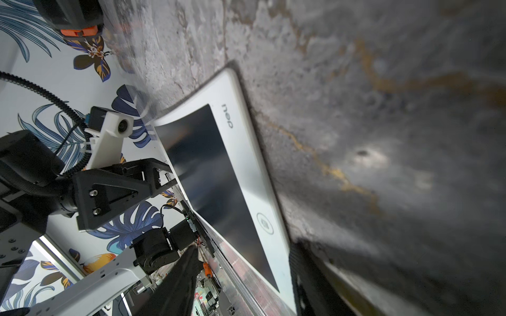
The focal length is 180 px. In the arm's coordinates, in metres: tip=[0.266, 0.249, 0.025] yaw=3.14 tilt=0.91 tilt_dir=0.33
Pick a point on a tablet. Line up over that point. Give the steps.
Tablet: pixel (232, 175)
Where the gripper would land: (272, 235)
Error right in the image: about -0.037 m
Error up in the image: about 0.017 m
Image right, in the arm's axes = (cos(yaw), sin(yaw)) = (cos(3.14), sin(3.14)) = (-1.000, 0.002)
Image up, in the arm's axes = (-sin(yaw), cos(yaw)) = (-0.002, -1.000)
Move = error right * image right + error up * image up = -0.037 * (-1.000, 0.002) + 0.017 * (-0.002, -1.000) = (0.037, -0.017) m
Goal = tip + move = (0.266, 0.249) + (0.037, -0.017) = (0.303, 0.232) m
Length of the move = sqrt(0.037^2 + (-0.017)^2) = 0.041 m
Lined up before moving (within 0.02 m)? 0.041 >= 0.02, so no
